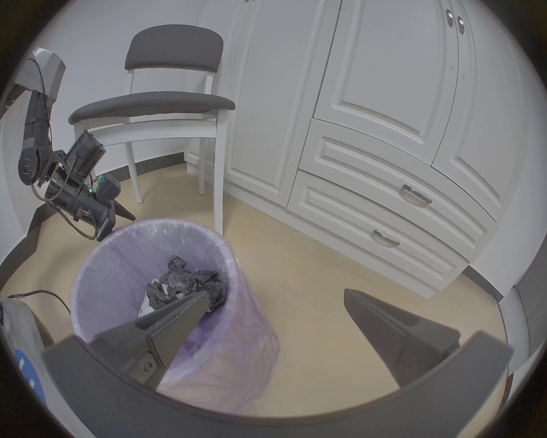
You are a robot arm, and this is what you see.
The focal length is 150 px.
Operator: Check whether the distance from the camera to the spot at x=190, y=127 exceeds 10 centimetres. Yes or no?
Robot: yes
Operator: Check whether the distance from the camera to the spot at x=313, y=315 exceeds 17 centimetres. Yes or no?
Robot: yes
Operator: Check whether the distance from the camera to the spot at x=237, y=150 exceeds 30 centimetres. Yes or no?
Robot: yes
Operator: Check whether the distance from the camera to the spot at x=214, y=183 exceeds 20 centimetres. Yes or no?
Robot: yes
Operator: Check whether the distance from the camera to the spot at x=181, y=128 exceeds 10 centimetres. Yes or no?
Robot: yes
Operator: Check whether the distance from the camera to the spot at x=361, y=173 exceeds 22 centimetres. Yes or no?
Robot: yes
